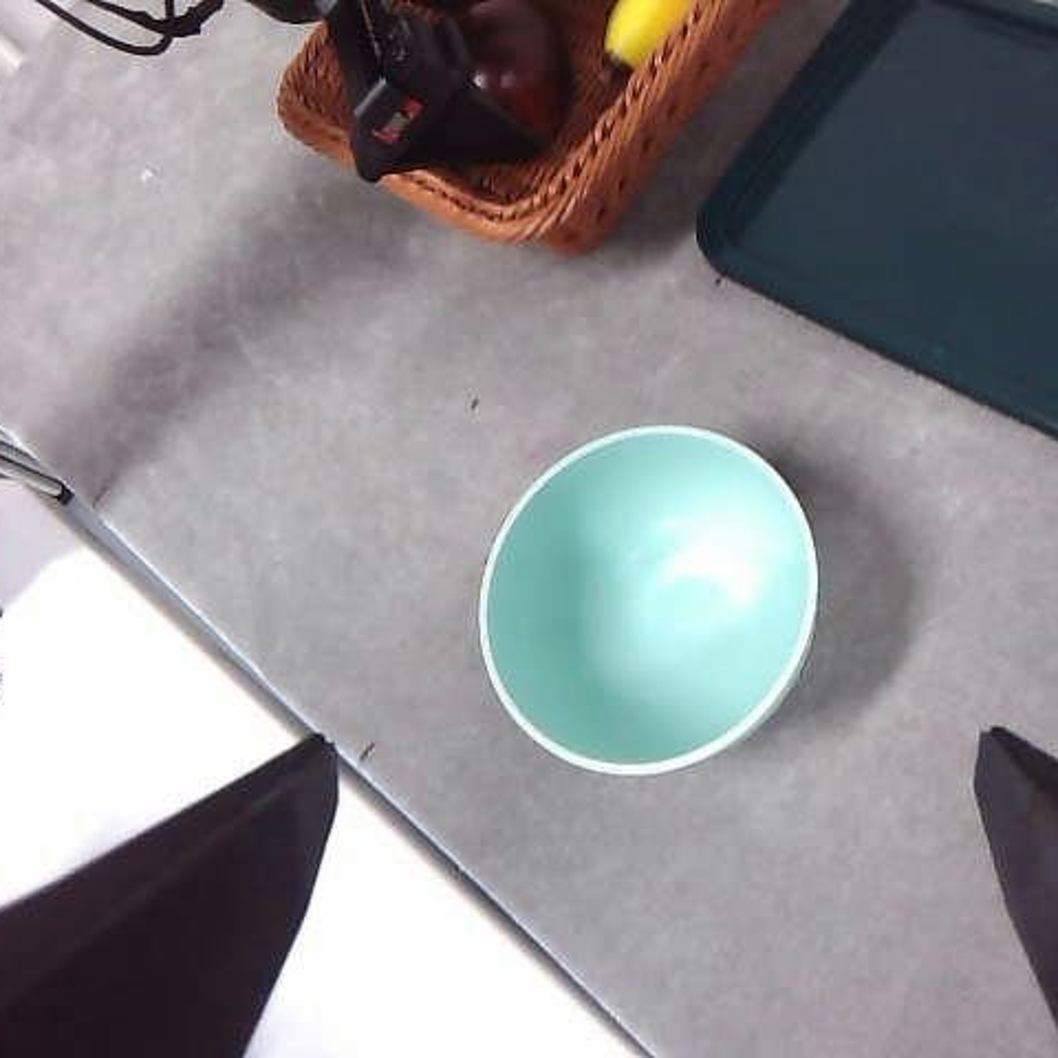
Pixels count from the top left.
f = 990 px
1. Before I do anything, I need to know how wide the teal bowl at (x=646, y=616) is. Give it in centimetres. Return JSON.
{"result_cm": 11}
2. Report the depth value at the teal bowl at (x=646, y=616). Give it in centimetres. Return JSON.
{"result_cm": 38}
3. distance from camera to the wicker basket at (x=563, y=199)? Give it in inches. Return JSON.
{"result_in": 15}
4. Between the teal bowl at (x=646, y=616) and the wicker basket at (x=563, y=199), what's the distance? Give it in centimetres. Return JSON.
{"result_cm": 17}
